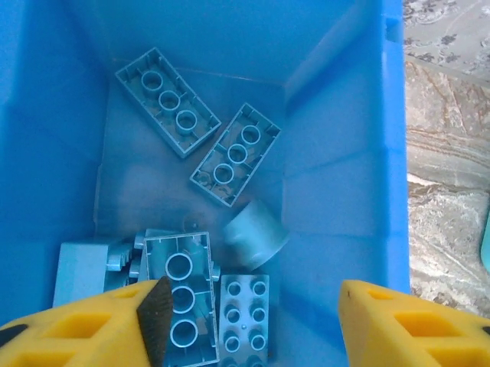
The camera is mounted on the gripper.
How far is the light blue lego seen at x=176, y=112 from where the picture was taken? 19.4 cm.
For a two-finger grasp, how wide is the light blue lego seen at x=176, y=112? 3.3 cm.
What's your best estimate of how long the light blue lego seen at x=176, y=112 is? 6.5 cm.
